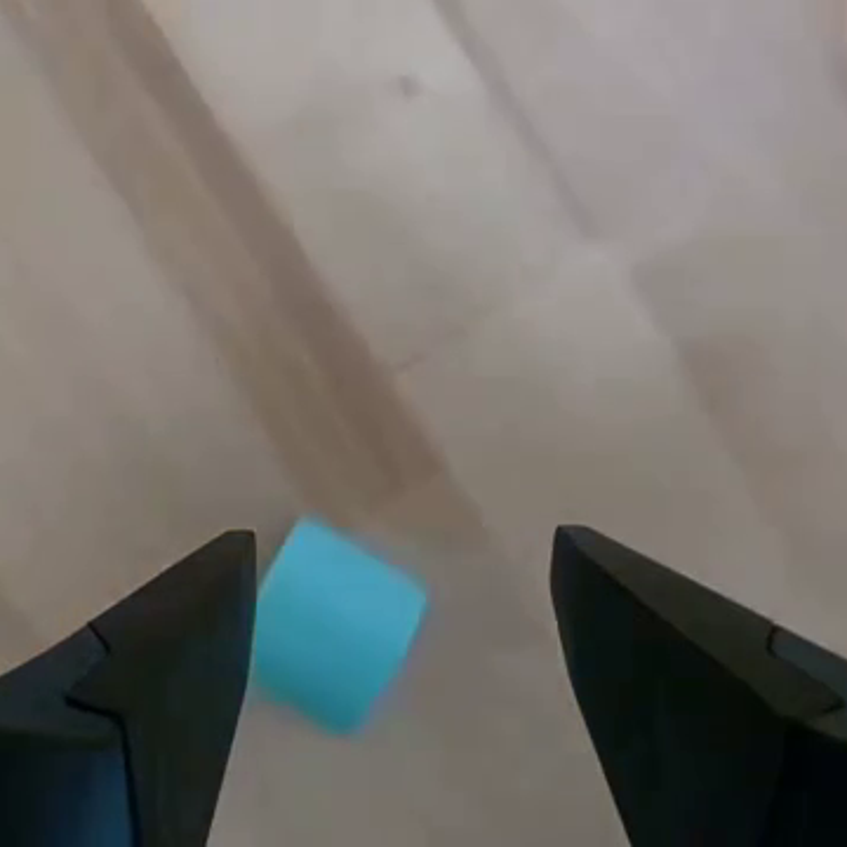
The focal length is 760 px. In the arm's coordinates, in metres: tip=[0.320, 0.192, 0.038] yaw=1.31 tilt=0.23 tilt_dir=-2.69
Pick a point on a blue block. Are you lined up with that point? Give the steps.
Blue block: pixel (339, 603)
Spot straight below the gripper: (420, 482)
Gap right in the image ~ -0.014 m
Gap up in the image ~ -0.020 m
Image right, in the arm's axes = (cos(yaw), sin(yaw)) = (cos(1.31), sin(1.31)) = (0.258, 0.966)
Image up, in the arm's axes = (-sin(yaw), cos(yaw)) = (-0.966, 0.258)
Move = gap right * image right + gap up * image up = -0.014 * (0.258, 0.966) + (-0.020) * (-0.966, 0.258) = (0.016, -0.019) m
Goal = tip + move = (0.320, 0.192) + (0.016, -0.019) = (0.336, 0.173) m
Length of the move = sqrt(0.016**2 + (-0.019)**2) = 0.025 m
Lined up (within 0.02 m)? 0.025 >= 0.02, so no
